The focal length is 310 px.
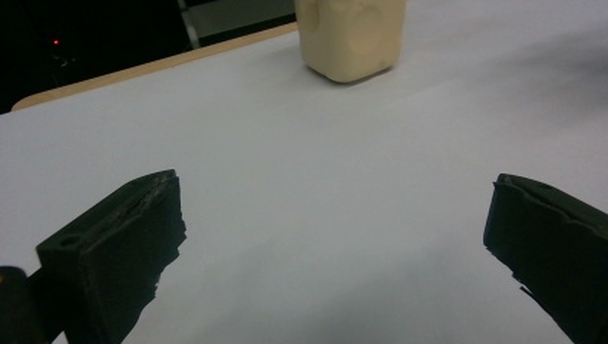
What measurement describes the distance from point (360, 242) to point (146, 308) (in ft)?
0.376

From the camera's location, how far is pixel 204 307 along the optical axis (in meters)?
0.152

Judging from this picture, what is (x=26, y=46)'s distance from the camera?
109.4 centimetres

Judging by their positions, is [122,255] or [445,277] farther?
[445,277]

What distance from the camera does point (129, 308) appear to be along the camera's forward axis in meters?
0.066

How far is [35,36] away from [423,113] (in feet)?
4.619

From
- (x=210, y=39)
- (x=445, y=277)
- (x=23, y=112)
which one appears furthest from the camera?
(x=210, y=39)

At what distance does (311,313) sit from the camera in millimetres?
145

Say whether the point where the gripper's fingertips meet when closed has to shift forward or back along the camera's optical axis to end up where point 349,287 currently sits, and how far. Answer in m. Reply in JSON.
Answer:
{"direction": "forward", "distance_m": 0.040}

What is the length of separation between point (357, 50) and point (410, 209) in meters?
0.158

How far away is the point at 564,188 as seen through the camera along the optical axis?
0.601 feet

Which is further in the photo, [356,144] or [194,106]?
[194,106]

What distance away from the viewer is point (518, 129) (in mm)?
226

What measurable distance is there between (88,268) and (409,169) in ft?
0.616

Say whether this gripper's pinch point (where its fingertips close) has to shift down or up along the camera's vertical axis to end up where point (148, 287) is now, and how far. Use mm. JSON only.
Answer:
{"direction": "down", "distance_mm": 21}

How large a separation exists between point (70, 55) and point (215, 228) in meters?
1.730

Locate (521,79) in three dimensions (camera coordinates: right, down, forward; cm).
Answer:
(19.6, -8.3, 27.7)

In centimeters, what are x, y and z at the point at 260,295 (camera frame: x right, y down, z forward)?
(-2.1, 6.1, 15.3)

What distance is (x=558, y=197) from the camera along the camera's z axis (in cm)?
7.2

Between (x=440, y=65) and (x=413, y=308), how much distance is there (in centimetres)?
25.6

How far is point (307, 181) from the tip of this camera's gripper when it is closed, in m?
0.096

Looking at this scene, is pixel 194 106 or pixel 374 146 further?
pixel 194 106

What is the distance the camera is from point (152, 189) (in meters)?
0.078

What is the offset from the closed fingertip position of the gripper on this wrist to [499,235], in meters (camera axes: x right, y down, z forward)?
(0.043, 0.011, -0.028)

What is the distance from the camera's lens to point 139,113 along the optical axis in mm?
300

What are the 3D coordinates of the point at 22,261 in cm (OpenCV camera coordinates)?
(-16.6, 5.3, 18.3)

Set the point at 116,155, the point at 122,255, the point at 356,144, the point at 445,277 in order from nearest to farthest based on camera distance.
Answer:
1. the point at 122,255
2. the point at 445,277
3. the point at 356,144
4. the point at 116,155
